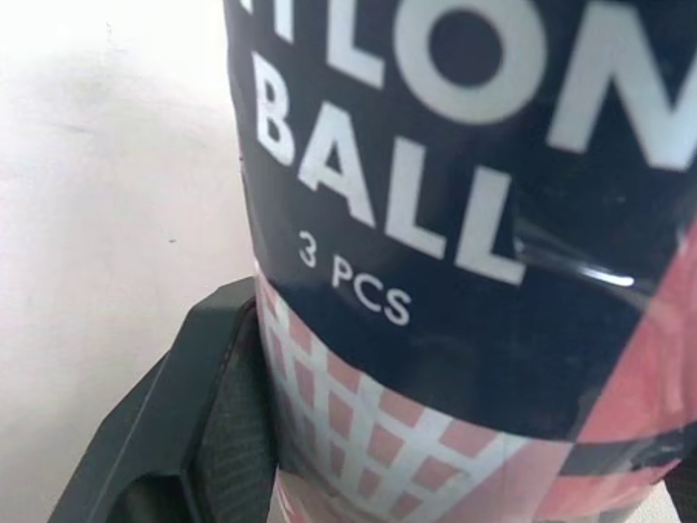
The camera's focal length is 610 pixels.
- the spot at [295, 491] range from camera: 0.078 m
- farther item, the spot at [82, 310] vs the spot at [179, 442]: the spot at [82, 310]
- dist the spot at [17, 185] to the spot at [119, 104]: 0.037 m
- the spot at [57, 121] distance to camera: 0.158 m
- depth order the spot at [17, 185] vs the spot at [119, 104] - farther: the spot at [119, 104]
- the spot at [82, 310] distance from the spot at [546, 516]: 0.093 m
